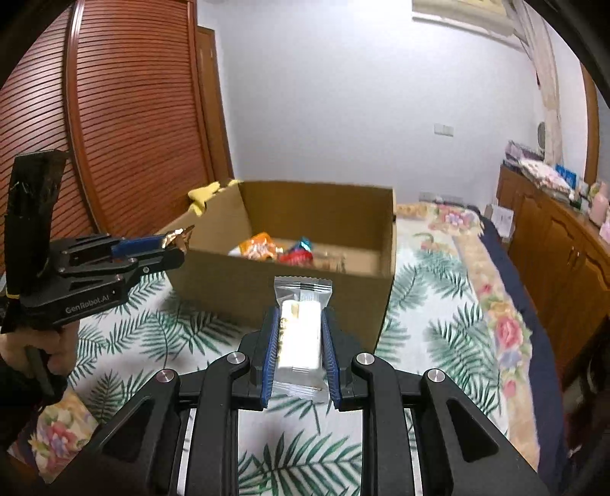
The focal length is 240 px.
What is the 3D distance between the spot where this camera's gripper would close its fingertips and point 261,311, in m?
0.15

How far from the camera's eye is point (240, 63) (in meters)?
1.59

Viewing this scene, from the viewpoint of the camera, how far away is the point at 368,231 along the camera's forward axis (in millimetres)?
411

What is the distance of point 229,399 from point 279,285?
84 mm

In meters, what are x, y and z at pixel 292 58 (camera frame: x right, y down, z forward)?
(-0.053, -1.633, 1.470)

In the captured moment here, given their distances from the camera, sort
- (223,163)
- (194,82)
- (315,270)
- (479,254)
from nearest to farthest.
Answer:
(315,270) < (479,254) < (194,82) < (223,163)

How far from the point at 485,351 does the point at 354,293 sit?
0.22 m

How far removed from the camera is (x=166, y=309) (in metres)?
0.34

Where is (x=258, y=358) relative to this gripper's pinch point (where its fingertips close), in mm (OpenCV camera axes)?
(-16, 1, -52)

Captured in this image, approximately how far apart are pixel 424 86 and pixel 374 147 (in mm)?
708

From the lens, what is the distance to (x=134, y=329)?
29.6 cm

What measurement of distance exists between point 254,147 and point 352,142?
0.92 meters

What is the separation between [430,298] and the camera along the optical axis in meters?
0.31

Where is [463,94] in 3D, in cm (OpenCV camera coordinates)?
(130.7, -126.0, 119.4)

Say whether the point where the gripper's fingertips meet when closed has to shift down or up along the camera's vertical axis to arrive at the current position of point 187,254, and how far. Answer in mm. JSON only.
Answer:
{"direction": "up", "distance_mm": 35}

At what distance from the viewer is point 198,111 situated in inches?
38.66

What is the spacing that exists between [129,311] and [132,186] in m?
0.66

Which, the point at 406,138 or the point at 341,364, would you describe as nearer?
the point at 341,364

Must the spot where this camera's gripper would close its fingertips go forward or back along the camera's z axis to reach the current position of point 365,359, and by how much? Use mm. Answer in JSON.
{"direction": "back", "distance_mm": 55}

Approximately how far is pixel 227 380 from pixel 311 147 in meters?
2.09

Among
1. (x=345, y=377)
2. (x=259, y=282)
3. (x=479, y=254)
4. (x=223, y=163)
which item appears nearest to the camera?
(x=345, y=377)

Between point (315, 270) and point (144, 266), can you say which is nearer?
point (144, 266)

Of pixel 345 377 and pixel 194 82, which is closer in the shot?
pixel 345 377

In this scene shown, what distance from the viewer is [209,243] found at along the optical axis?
1.280ft

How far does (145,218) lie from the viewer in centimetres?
83.0

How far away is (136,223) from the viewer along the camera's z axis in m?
0.78

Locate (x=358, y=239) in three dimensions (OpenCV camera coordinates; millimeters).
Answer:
(110, -25, 427)
